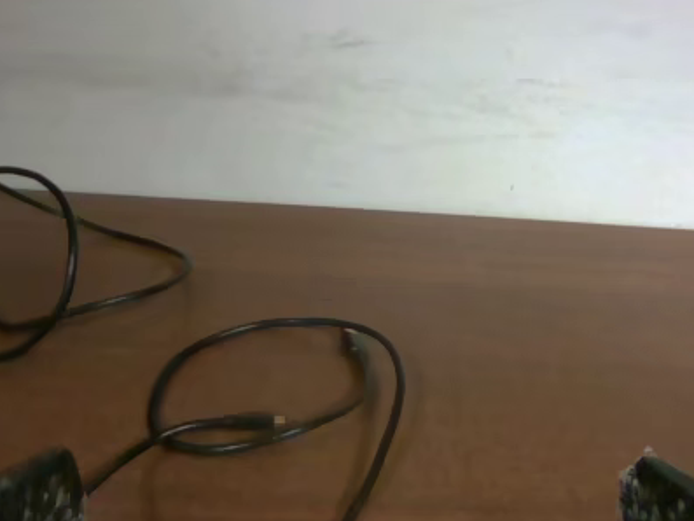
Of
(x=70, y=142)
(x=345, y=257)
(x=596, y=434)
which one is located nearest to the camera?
(x=596, y=434)

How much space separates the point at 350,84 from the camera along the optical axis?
1.873ft

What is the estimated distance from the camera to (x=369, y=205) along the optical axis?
2.073ft

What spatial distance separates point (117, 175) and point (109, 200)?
29 mm

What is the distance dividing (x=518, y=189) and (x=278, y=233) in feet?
0.86

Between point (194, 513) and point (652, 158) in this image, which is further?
point (652, 158)

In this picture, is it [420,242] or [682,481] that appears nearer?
[682,481]

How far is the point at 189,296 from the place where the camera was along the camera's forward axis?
1.522 feet

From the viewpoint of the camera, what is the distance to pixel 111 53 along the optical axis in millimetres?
569

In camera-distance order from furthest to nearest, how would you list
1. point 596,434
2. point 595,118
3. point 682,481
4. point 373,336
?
point 595,118
point 373,336
point 596,434
point 682,481

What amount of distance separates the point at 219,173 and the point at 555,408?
0.42 m

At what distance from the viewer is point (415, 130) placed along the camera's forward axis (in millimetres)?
588

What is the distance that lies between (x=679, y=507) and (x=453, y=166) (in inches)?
21.52

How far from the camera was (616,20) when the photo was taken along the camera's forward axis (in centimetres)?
52.7

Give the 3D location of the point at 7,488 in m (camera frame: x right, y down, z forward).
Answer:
(-0.045, 0.030, 0.075)

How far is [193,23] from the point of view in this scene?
1.812 ft

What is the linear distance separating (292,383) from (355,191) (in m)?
0.30

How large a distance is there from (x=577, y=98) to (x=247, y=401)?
436 millimetres

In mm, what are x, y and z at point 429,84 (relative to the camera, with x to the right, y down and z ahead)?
(82, -173, 566)

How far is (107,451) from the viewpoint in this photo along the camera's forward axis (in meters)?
0.32

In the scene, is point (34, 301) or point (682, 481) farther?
point (34, 301)

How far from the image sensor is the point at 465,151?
1.957ft

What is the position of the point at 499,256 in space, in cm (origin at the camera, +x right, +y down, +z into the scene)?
(14.8, -0.4, 54.9)
